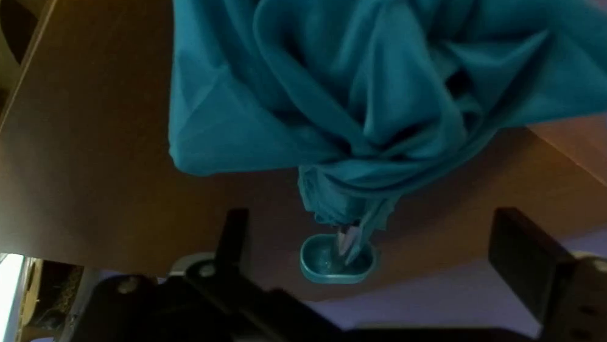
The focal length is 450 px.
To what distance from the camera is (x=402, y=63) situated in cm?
10.1

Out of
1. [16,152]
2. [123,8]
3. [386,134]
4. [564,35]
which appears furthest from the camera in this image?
[16,152]

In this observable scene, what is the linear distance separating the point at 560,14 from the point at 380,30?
0.036 metres

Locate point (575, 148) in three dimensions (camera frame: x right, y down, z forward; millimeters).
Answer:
(169, -14, 286)

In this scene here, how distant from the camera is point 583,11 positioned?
0.092 m

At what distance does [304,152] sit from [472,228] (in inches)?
10.63

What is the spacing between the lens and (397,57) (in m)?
0.101

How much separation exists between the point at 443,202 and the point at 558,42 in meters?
0.238

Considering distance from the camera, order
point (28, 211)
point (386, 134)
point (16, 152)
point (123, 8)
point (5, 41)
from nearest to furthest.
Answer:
1. point (386, 134)
2. point (123, 8)
3. point (16, 152)
4. point (28, 211)
5. point (5, 41)

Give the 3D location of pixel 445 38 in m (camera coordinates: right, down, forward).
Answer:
(0.032, -0.030, 0.102)

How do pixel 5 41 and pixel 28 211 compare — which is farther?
pixel 5 41

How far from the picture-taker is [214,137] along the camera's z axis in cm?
14.2

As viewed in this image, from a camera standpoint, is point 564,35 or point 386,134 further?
point 386,134

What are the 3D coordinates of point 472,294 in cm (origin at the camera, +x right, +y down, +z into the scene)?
(16.0, 11.7, 43.1)

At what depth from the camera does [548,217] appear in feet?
1.155

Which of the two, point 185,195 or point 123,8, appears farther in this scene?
point 185,195

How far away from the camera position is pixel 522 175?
290 millimetres

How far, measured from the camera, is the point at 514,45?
99 millimetres

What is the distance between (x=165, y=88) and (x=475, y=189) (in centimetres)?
21.7

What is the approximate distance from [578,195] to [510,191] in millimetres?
52

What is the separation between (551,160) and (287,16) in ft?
0.744

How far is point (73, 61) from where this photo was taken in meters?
0.172

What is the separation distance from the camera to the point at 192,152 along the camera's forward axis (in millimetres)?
148
